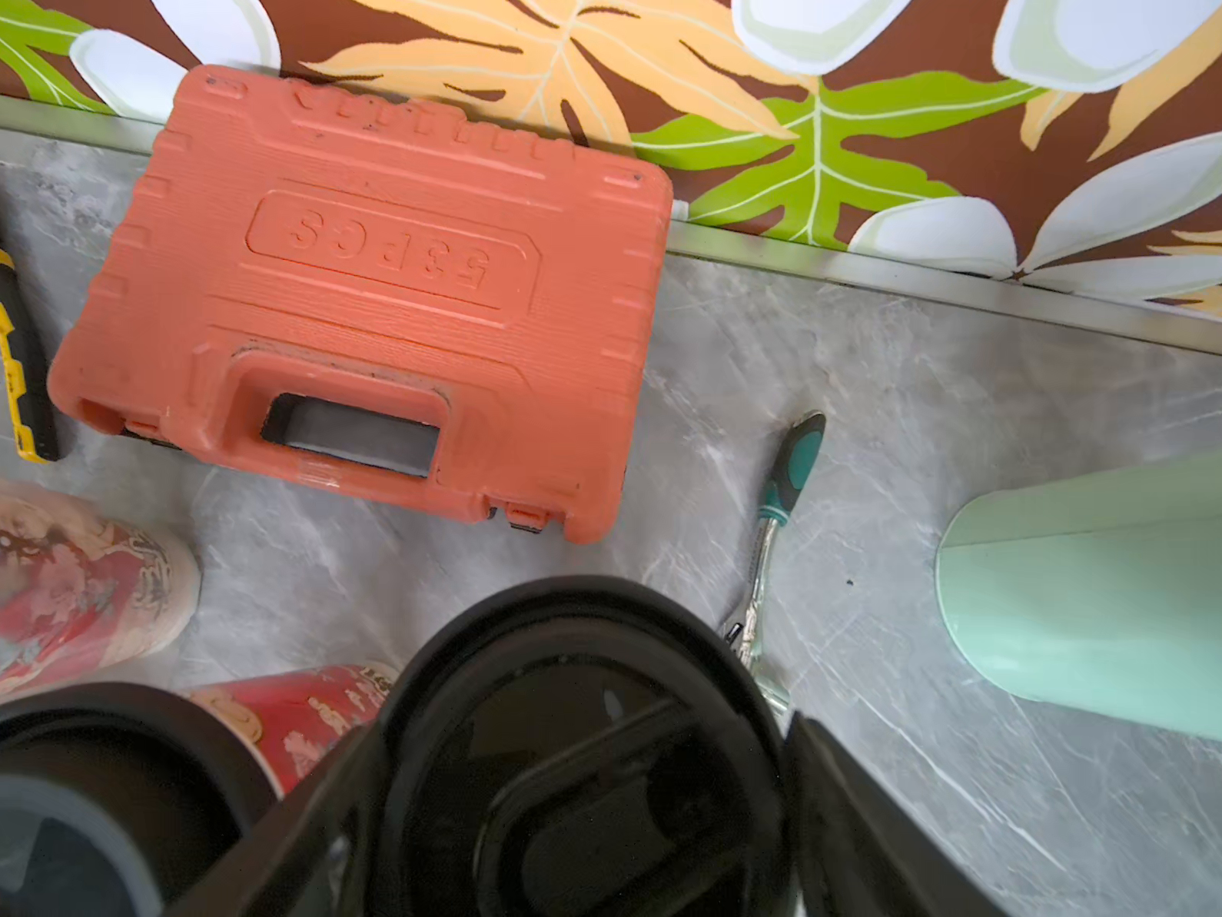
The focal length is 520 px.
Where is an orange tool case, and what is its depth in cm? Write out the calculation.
Position in the image: (409, 260)
Endpoints: (114, 236), (645, 355)
Span in the image = √((645 − 114)² + (355 − 236)²) = 544 px
Physical span ≈ 26.0 cm
Depth = focal length × physical span ÷ span in the image = 520 × 26.0 ÷ 544 = 24.9 cm
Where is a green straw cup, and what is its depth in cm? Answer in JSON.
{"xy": [1126, 584], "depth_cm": 19.1}
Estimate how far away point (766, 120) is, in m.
0.275
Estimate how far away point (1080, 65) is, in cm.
22.4
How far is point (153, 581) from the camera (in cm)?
23.5
